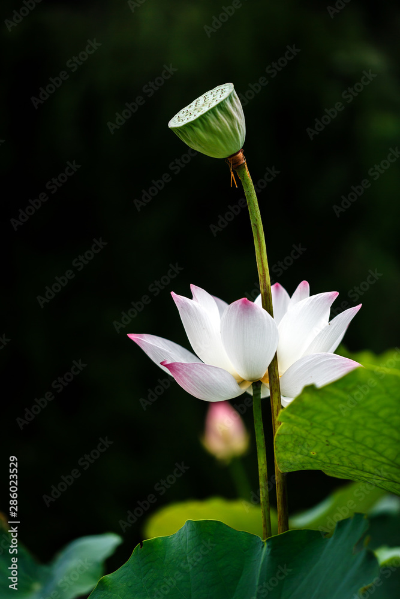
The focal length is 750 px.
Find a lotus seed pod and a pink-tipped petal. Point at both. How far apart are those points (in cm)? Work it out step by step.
Lotus seed pod: pixel (212, 123), depth ≈ 78.0 cm
Pink-tipped petal: pixel (204, 381), depth ≈ 83.4 cm
Offset in the image plane ≈ 27.4 cm
Depth offset = 83.4 − 78.0 = 5.4 cm
Total distance = √(offset in the image plane² + depth offset²) = √(27.4² + 5.4²) = 27.9 cm
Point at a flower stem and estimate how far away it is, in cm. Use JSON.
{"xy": [269, 308], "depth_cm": 84.8}
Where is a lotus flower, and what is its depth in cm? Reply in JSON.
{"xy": [253, 344], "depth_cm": 83.0}
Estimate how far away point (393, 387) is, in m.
0.76
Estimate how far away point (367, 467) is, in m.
0.82
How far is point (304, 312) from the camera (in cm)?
86.1
